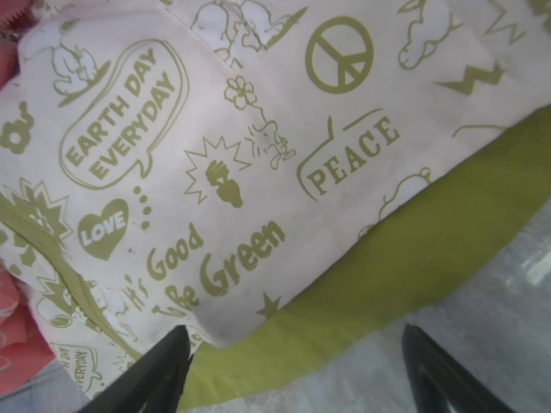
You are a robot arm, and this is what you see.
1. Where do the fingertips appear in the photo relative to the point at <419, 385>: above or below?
above
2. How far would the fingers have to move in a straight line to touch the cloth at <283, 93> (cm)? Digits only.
10.3
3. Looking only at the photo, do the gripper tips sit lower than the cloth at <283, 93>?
yes
